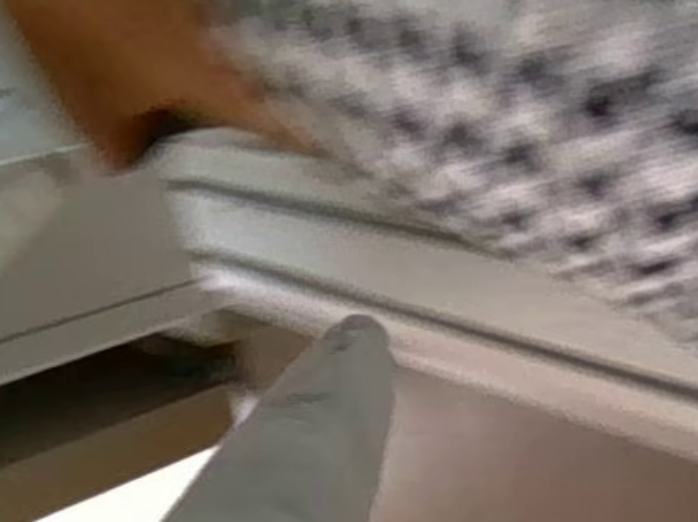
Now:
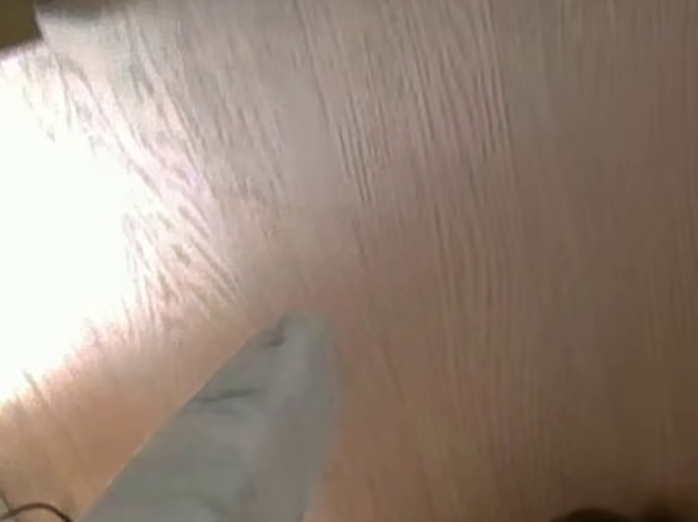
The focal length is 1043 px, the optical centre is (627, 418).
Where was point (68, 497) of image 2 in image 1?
out of view
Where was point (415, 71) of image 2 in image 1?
out of view
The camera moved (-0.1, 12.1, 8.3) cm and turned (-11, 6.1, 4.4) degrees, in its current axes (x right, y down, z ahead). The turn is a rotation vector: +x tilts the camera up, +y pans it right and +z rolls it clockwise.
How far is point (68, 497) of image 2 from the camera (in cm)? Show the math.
In image 1: out of view, so can't triangulate
Depth by eye ≈ 117.8 cm
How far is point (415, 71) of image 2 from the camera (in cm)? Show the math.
In image 1: out of view, so can't triangulate
Depth by eye ≈ 48.1 cm
